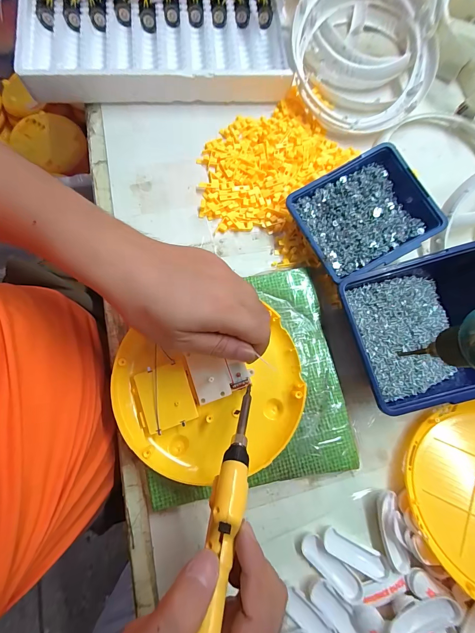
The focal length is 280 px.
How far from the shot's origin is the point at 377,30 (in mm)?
436

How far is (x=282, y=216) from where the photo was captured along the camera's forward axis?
0.35 metres

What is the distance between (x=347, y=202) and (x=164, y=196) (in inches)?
8.90

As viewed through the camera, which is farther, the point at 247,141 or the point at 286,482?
the point at 247,141

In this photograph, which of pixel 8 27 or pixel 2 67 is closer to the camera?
pixel 8 27

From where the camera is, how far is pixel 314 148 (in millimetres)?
372

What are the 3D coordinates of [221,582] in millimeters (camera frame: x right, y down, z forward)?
(-10, 160, 166)

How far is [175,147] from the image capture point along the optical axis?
370 mm

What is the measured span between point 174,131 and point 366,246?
291mm

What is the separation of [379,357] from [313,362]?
0.215ft

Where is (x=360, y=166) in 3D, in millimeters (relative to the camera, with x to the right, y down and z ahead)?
(144, -176, 326)

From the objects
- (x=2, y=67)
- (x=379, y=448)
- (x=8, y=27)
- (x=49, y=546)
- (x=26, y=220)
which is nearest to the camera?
(x=26, y=220)

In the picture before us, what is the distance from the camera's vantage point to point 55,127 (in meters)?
0.77

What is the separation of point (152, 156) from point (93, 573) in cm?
115.0

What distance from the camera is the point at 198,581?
158 millimetres

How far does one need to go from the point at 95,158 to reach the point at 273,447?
0.41 meters

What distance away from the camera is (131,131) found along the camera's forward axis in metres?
0.37

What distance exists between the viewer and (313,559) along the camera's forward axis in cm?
27.8

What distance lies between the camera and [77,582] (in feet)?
2.71

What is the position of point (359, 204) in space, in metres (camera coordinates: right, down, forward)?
(0.143, -0.132, 0.327)

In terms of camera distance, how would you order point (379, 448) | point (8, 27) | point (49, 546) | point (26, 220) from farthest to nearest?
point (8, 27), point (379, 448), point (49, 546), point (26, 220)

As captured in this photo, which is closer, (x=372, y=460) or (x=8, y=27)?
(x=372, y=460)

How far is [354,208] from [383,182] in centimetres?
4.7
